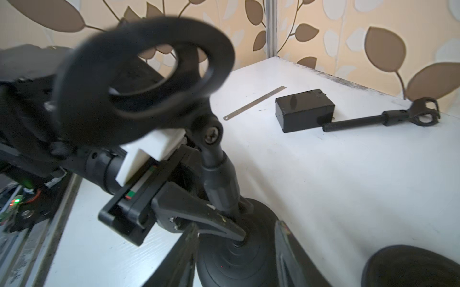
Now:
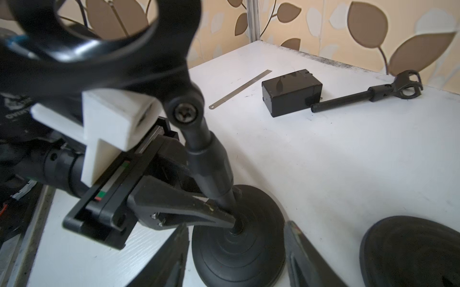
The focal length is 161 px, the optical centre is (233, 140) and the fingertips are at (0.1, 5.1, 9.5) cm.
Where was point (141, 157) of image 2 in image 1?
[166, 164]
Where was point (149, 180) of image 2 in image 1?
[172, 186]
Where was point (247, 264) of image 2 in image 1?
[248, 277]
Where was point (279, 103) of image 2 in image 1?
[291, 120]
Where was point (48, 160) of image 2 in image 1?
[90, 158]
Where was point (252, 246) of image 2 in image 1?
[253, 260]
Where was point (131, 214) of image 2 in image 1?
[153, 215]
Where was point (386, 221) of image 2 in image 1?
[392, 249]
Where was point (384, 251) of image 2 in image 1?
[386, 279]
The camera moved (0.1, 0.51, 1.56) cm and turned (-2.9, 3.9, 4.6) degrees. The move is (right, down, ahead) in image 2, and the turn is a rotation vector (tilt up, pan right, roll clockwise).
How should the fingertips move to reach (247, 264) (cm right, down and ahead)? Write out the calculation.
Same point in image 1: (248, 277)
Lens distortion: small
Corrected for the turn = (248, 277) rotated by (2.9, -3.9, -4.6) degrees = (247, 262)
Parallax in y = 262 - 264 = -2 px, too small to triangulate
Estimated depth: about 17.0 cm
Right of the camera: about 1.5 cm
Down from the camera: about 12.2 cm
Offset = (right, down, depth) - fingertips = (1.5, 12.2, 17.0) - (0.1, 5.1, 9.5) = (1.4, 7.1, 7.5) cm
Is that point where the fingertips would close? no
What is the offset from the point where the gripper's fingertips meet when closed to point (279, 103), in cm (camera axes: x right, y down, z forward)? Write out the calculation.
Same point in image 1: (291, 120)
Lens distortion: small
Corrected for the turn = (291, 120) rotated by (2.9, -3.9, -4.6) degrees = (277, 108)
Parallax in y = 108 - 103 = 5 px, too small to triangulate
Estimated depth: about 31.6 cm
Right of the camera: about 9.0 cm
Down from the camera: about -6.8 cm
Offset = (right, down, depth) - fingertips = (9.0, -6.8, 31.6) - (0.1, 5.1, 9.5) = (8.9, -11.9, 22.1) cm
Is that point where the fingertips would close? no
